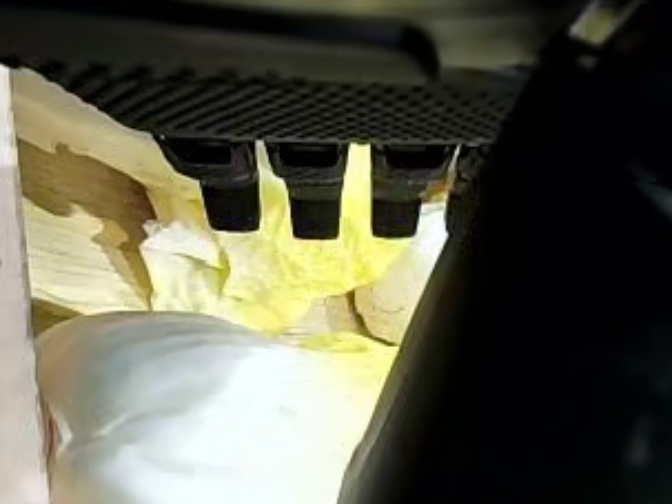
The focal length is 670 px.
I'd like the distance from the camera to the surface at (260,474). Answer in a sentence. The surface at (260,474) appears at a camera distance of 15.5 centimeters.
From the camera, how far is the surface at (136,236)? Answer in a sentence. In this image, the depth of the surface at (136,236) is roughly 21.1 centimeters.
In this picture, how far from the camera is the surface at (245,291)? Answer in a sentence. The range from the camera to the surface at (245,291) is 23.8 centimeters.
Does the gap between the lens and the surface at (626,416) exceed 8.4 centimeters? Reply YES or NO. NO
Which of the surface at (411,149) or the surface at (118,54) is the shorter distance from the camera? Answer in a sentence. Between the surface at (411,149) and the surface at (118,54), the lens is nearest to the surface at (118,54).
